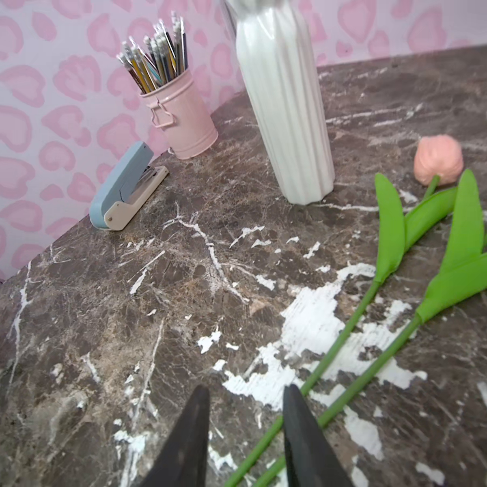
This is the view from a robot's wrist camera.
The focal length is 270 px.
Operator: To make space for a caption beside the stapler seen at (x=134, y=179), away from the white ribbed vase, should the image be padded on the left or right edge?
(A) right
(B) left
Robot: B
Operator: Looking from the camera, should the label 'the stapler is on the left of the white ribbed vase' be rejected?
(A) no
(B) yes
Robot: A
